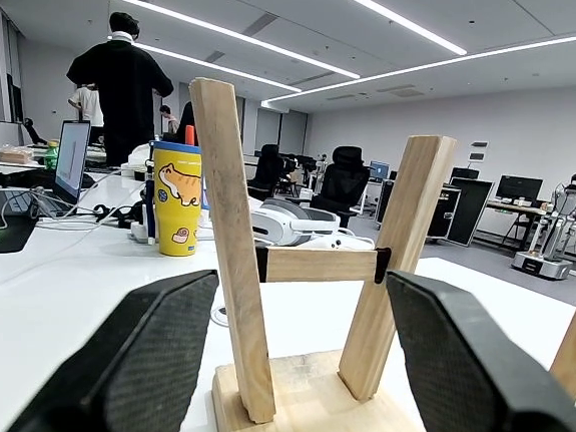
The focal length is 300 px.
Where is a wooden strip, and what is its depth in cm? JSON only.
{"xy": [212, 96], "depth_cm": 15.9}
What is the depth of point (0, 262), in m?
0.466
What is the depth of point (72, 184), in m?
0.822
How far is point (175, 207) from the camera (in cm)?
56.5
